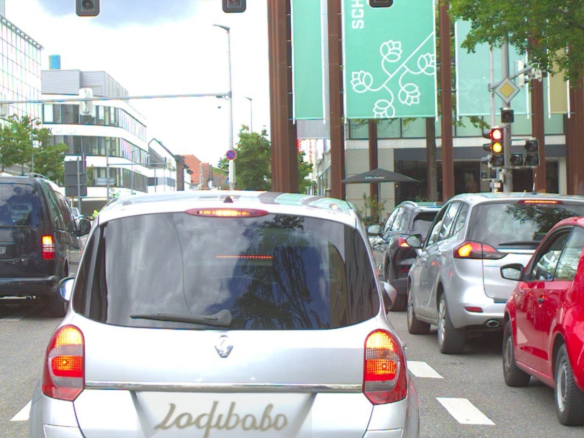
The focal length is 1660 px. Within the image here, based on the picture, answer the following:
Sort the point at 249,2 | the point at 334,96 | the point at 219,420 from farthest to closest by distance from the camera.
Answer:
the point at 334,96 > the point at 249,2 > the point at 219,420

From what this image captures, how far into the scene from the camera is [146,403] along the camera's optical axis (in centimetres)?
667

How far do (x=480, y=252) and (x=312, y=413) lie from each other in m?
9.84

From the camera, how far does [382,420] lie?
674cm

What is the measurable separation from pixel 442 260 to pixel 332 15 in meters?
46.7

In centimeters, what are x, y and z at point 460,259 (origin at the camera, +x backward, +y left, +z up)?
(-1702, -173, -41)

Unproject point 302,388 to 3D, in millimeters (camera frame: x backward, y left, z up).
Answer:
(-6687, -42, -683)

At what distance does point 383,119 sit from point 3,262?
50547 millimetres

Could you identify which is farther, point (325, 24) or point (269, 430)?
point (325, 24)

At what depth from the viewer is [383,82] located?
6491 centimetres

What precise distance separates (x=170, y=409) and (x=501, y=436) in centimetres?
468

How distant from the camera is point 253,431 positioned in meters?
6.71

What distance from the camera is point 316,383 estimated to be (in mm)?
6693

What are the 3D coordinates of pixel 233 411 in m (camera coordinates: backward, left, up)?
(-6.77, 0.24, -0.78)

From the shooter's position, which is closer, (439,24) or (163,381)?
(163,381)

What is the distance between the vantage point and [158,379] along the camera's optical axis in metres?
6.71

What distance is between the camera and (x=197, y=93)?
65.2m

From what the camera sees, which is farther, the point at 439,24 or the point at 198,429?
the point at 439,24

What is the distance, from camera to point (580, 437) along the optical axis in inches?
436

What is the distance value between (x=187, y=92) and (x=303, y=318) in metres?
58.8

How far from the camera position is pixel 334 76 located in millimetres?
64901

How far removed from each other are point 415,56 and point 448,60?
1326mm

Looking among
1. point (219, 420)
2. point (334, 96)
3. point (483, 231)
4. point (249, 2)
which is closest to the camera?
point (219, 420)
